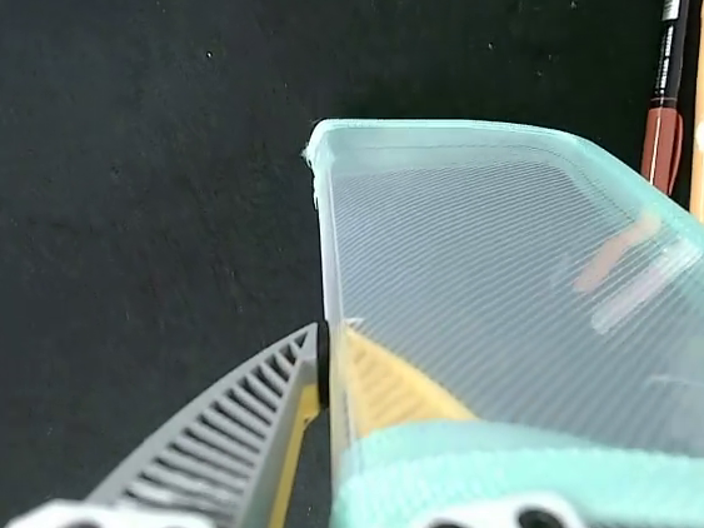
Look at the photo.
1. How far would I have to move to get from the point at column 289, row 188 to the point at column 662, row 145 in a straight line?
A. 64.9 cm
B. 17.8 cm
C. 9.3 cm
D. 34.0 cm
B. 17.8 cm
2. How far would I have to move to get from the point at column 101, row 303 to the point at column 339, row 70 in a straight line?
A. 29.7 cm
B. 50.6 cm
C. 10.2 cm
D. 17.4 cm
D. 17.4 cm
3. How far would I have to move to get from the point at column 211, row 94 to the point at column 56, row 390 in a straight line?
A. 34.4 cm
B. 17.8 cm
B. 17.8 cm
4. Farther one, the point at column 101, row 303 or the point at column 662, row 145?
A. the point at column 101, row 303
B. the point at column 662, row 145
A. the point at column 101, row 303
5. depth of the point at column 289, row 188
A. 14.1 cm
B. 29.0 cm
B. 29.0 cm
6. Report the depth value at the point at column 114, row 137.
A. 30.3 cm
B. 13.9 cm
A. 30.3 cm
